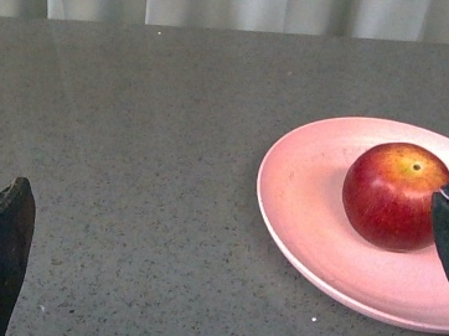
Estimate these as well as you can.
How far is the apple seen at x=395, y=177 from my fingertips? Answer in centimetres. Leave out the unit. 29.2
Say the move that gets the fingers lined up with the plate seen at x=347, y=279. Answer in centimetres. Leave out the unit. Use signs: + is right and up. (11.2, -22.7)
Looking at this photo, what's the depth of the plate seen at x=347, y=279? Answer in centimetres. Leave out the unit. 36.0
